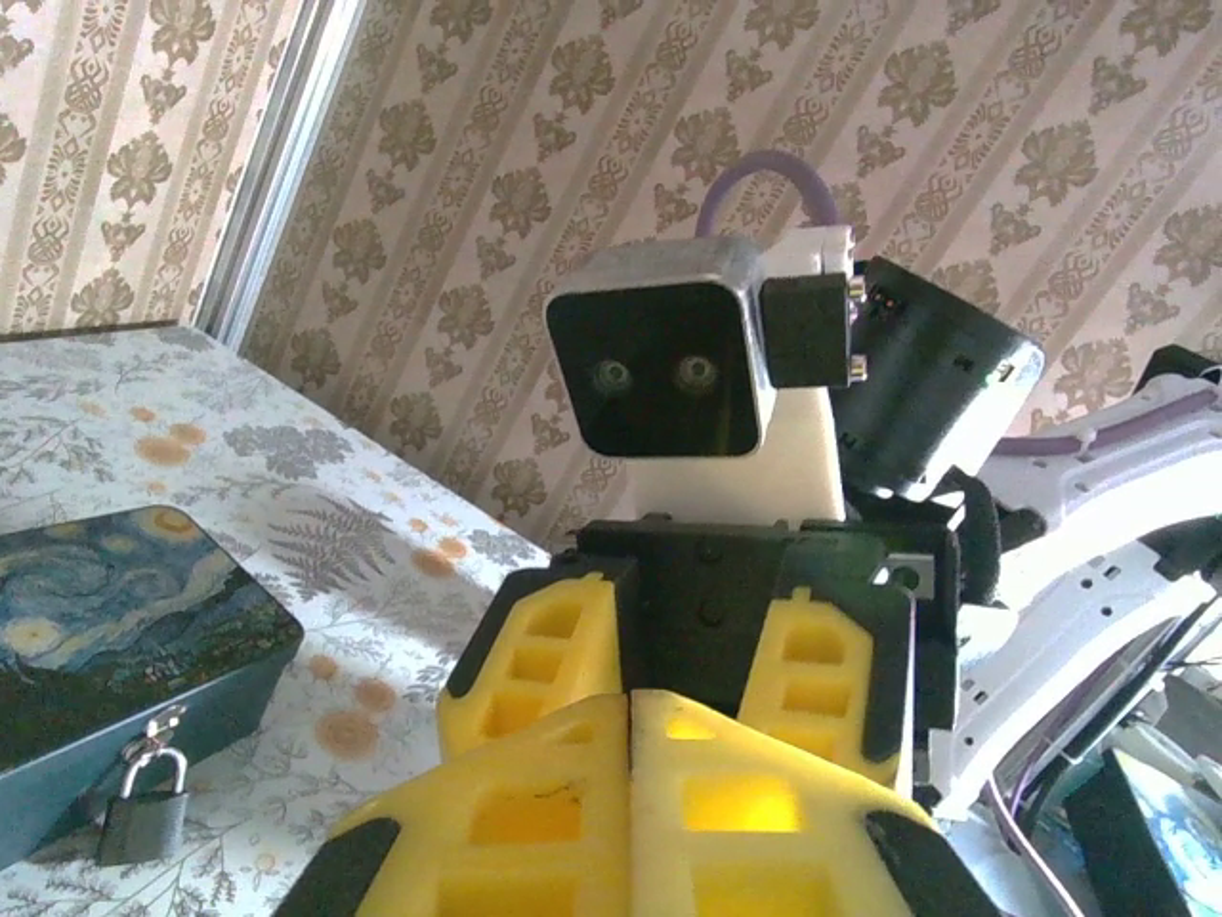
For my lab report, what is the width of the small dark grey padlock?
About 3.2 centimeters.
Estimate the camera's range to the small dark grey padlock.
About 33.8 centimeters.
